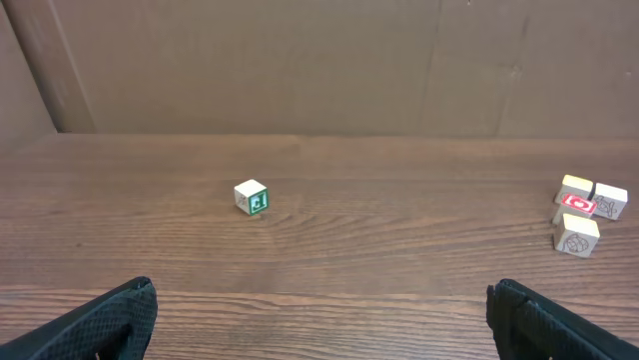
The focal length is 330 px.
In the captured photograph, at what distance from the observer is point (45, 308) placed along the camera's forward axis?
11.06 inches

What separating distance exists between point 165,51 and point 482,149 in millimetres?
581

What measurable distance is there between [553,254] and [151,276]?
41.1 centimetres

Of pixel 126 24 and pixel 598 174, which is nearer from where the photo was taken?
pixel 598 174

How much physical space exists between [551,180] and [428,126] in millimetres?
217

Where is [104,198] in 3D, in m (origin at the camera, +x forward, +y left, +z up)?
(0.428, 0.288, -0.023)

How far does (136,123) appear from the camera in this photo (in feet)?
2.103

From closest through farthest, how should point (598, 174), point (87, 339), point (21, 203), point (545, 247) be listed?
point (87, 339) → point (545, 247) → point (21, 203) → point (598, 174)

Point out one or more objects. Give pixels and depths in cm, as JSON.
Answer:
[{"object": "brown cardboard wall", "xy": [319, 60], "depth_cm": 55.9}]

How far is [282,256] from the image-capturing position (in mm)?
336

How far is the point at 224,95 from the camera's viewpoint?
0.600m

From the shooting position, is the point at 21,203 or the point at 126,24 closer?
the point at 21,203

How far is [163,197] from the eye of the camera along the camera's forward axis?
0.429 m

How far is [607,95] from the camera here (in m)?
0.567

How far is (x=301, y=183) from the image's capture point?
18.10 inches

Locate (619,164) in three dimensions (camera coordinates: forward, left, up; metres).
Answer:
(0.510, -0.474, 0.026)

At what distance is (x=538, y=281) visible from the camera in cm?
30.8

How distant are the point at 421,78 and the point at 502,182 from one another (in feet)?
0.736
